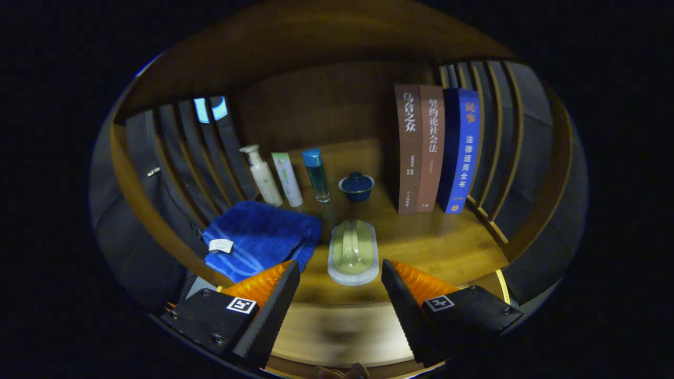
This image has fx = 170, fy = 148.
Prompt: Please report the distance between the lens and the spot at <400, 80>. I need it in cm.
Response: approx. 28.5 cm

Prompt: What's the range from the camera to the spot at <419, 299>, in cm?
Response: approx. 7.3 cm

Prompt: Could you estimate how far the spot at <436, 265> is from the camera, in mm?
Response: approx. 205 mm

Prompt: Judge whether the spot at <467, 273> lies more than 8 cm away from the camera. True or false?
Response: true

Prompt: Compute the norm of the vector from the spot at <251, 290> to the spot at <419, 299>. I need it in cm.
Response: approx. 10.2 cm

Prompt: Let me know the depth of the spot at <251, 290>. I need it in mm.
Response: approx. 83 mm

